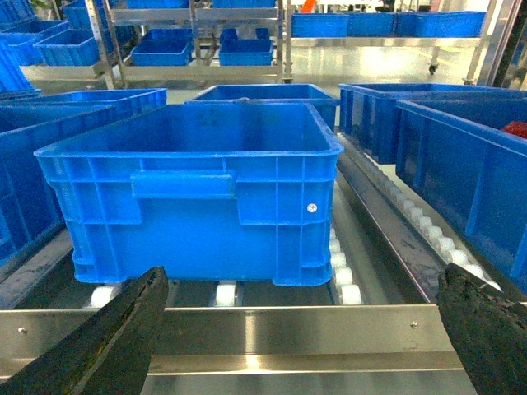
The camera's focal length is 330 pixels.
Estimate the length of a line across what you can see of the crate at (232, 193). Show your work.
Real size ~ 29.6 cm
Opposite edges: (56, 191), (332, 195)
Size in the image = sqrt((332 - 56)**2 + (195 - 191)**2) = 276 px
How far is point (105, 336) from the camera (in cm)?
7.0
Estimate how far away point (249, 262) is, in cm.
37.7
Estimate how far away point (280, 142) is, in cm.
74.2
